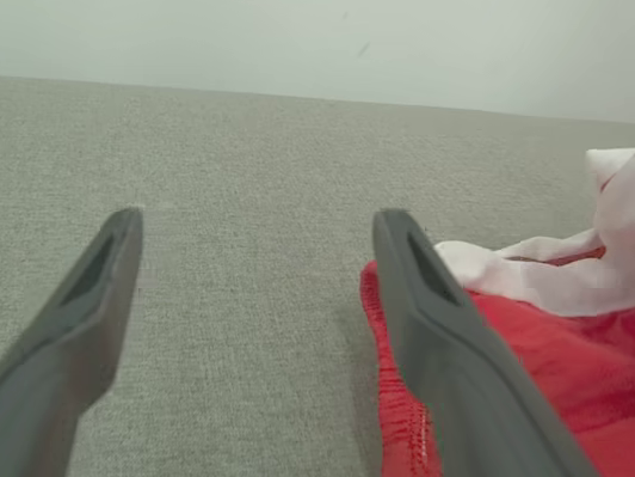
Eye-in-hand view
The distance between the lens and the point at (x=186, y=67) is 58.6 cm.
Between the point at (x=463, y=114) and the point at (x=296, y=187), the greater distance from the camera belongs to the point at (x=463, y=114).
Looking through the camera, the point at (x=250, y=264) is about 27.2 cm away.
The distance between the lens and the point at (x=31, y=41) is 51.9 cm.
